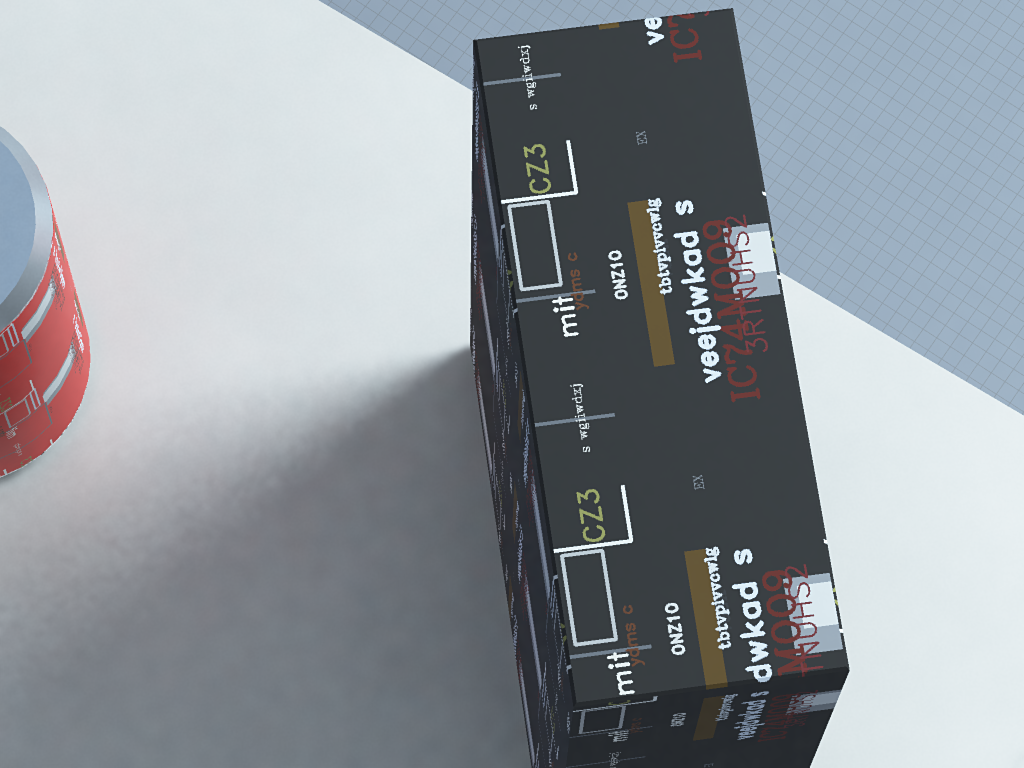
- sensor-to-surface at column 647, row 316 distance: 82 cm
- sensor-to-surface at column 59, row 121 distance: 106 cm
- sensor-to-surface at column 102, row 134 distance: 106 cm
